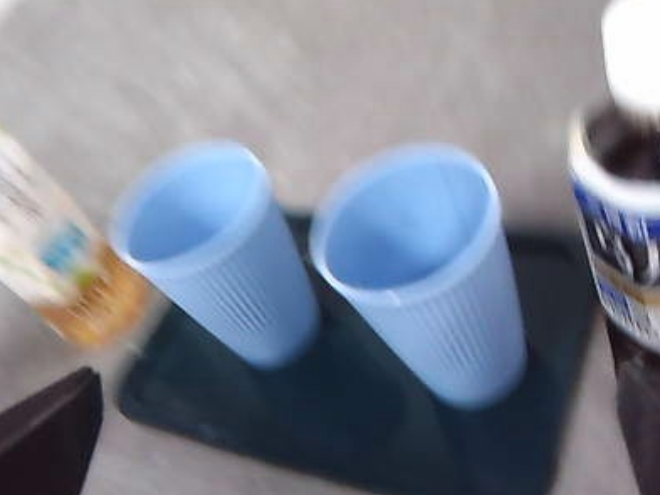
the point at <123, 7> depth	80 centimeters.
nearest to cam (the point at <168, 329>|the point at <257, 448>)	The point at <257, 448>.
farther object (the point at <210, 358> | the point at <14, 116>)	The point at <14, 116>.
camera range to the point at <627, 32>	19 centimeters.
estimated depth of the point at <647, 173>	20 centimeters.
